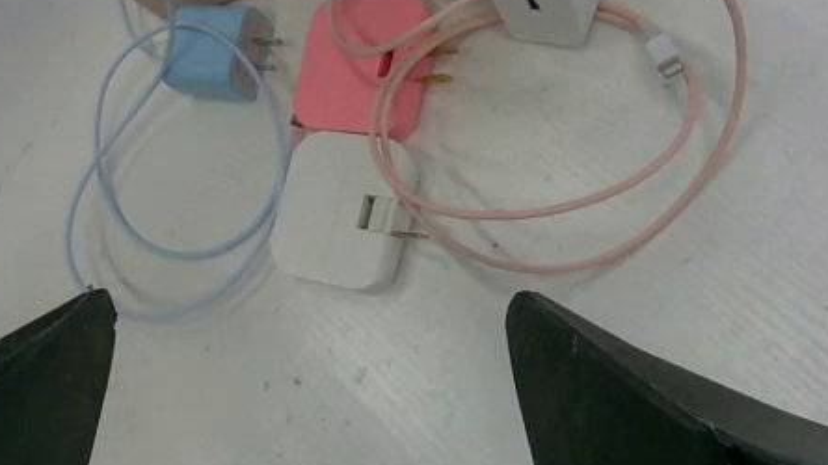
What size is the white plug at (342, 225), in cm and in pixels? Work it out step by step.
Actual size ≈ 6.1 cm
Edges: (327, 283), (364, 142)
Apparent size = √((364 - 327)² + (283 - 142)²) = 146 px
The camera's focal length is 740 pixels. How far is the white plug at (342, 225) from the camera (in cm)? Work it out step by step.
Distance from the camera = focal length × actual size / apparent size = 740 × 6.1 / 146 = 30.9 cm
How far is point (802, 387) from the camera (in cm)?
23.2
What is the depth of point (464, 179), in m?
0.301
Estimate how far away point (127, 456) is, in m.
0.347
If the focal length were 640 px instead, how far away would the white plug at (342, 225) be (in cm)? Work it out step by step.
Distance from the camera = focal length × actual size / apparent size = 640 × 6.1 / 146 = 26.7 cm
